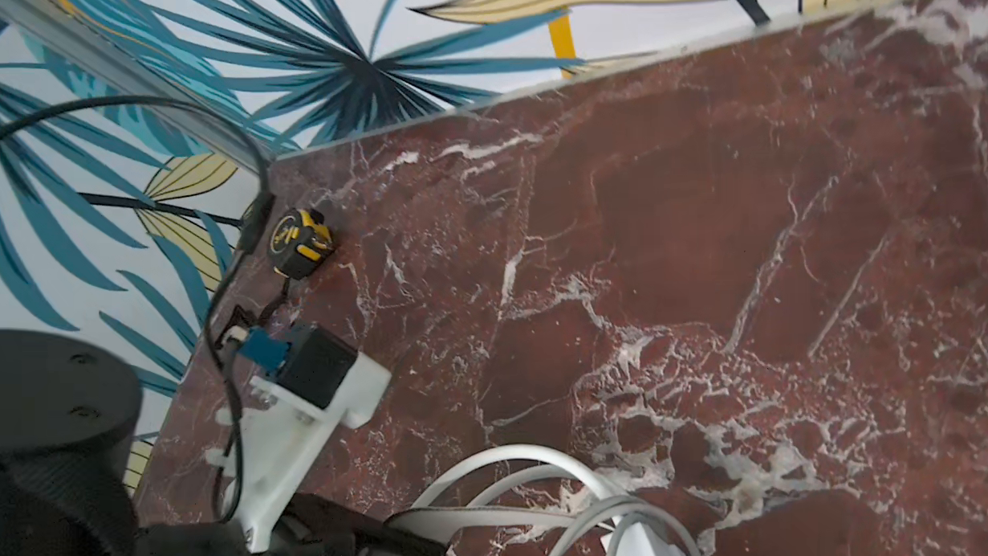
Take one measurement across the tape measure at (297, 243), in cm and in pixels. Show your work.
Actual size ≈ 6.3 cm
Edge pixels: (275, 266), (323, 218)
Size in pixels = √((323 − 275)² + (266 − 218)²) = 68 px
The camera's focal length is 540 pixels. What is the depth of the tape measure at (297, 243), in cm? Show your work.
Depth = focal length × actual size / size in pixels = 540 × 6.3 / 68 = 50.0 cm
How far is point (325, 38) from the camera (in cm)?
50.9
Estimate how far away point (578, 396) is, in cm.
33.4
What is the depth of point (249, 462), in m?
0.236
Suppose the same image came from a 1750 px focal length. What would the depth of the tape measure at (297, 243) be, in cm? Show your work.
Depth = focal length × actual size / size in pixels = 1750 × 6.3 / 68 = 162.1 cm
